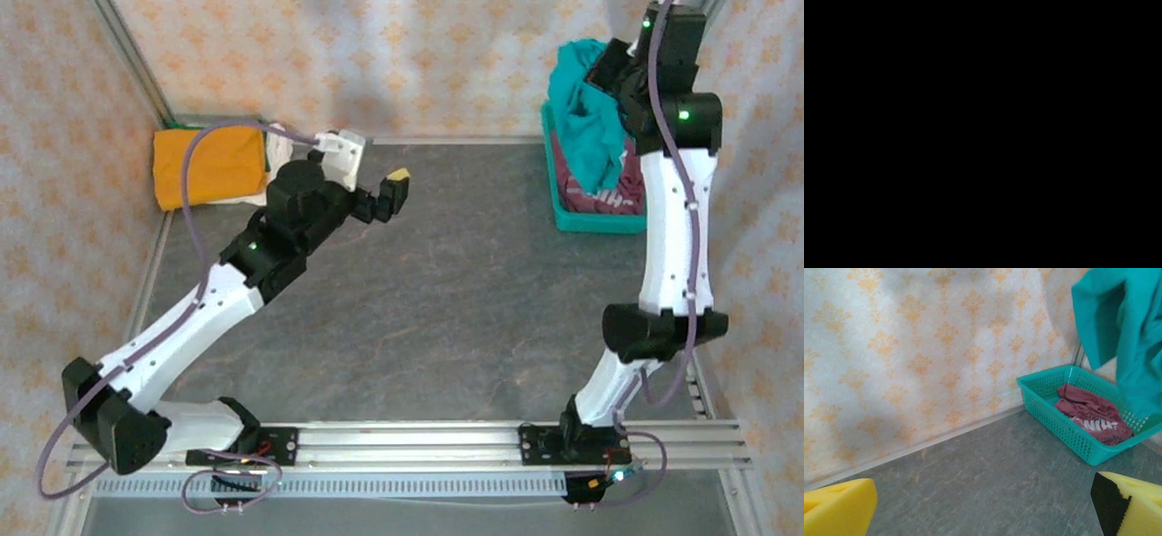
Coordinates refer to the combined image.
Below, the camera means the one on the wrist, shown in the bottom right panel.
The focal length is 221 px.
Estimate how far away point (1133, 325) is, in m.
0.273
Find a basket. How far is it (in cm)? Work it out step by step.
Position in the image: (1056, 427)
Edge pixels: (1021, 377), (1135, 444)
Size in the image = √((1135 - 1021)² + (444 - 377)²) = 132 px
True size ≈ 35.2 cm
Distance from the camera = focal length × true size / size in the image = 221 × 35.2 / 132 = 58.9 cm
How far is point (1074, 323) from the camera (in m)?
0.713
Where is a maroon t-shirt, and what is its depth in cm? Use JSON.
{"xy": [1092, 415], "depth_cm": 64.2}
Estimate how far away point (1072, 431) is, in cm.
55.1
